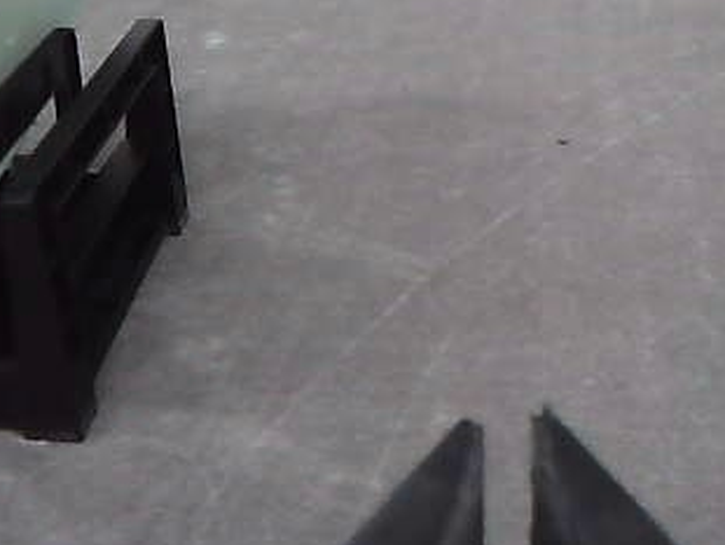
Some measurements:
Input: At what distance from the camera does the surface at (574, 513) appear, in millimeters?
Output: 98mm
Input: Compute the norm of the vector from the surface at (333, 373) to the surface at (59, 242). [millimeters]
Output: 90mm
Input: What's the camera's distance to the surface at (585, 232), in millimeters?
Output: 393mm
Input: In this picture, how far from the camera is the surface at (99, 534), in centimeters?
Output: 28.3cm
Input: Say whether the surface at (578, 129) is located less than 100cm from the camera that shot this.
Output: yes
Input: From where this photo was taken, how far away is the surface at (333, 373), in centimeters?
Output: 33.0cm
